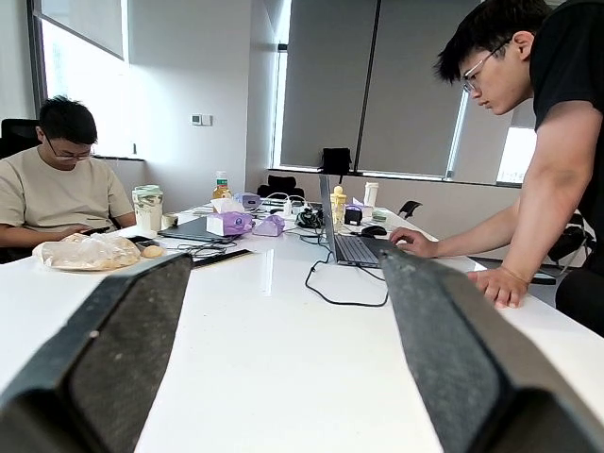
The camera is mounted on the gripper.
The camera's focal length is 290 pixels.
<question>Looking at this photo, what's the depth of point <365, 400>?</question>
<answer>31.5 centimeters.</answer>
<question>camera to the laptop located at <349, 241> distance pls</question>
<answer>97.5 centimeters.</answer>
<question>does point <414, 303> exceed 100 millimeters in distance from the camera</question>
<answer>Nope.</answer>
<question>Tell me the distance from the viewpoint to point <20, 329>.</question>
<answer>38.7 centimeters.</answer>
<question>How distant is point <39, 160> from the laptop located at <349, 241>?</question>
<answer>118.5 centimeters.</answer>
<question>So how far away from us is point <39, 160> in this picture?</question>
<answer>106.7 centimeters.</answer>
